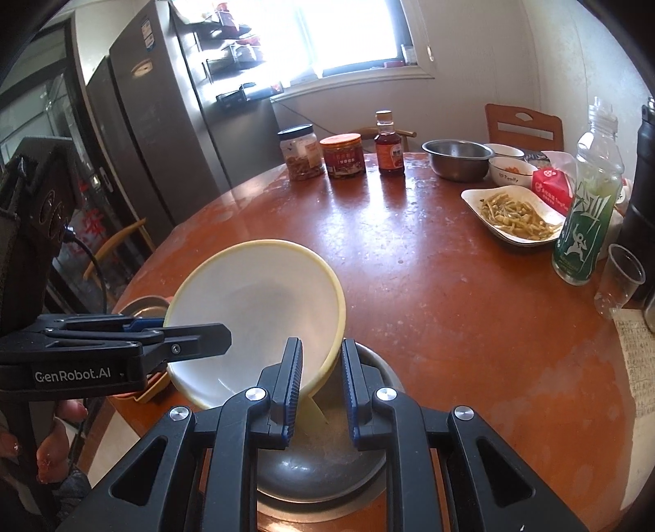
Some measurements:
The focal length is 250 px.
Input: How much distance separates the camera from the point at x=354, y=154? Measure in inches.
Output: roughly 21.1 in
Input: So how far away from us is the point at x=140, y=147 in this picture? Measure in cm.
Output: roughly 92.4 cm
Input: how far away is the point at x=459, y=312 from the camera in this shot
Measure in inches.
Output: roughly 9.3 in
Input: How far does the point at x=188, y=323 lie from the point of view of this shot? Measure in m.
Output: roughly 0.147 m
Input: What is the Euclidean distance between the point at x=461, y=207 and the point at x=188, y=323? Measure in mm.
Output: roughly 433 mm
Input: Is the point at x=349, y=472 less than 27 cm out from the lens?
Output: yes
